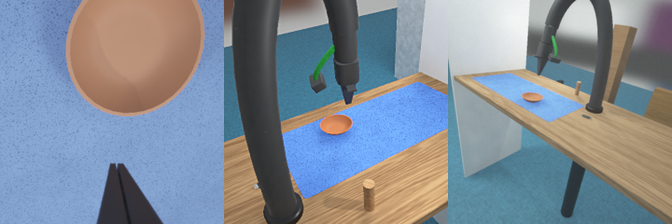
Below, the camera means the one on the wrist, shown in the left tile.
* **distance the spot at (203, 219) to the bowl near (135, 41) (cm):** 25.1
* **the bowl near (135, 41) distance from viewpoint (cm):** 21.1
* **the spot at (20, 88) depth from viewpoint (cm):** 20.5
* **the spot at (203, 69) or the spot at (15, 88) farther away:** spot at (203, 69)
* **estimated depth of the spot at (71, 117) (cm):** 22.8
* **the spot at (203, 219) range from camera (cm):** 33.5
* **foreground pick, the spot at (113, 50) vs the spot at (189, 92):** spot at (113, 50)
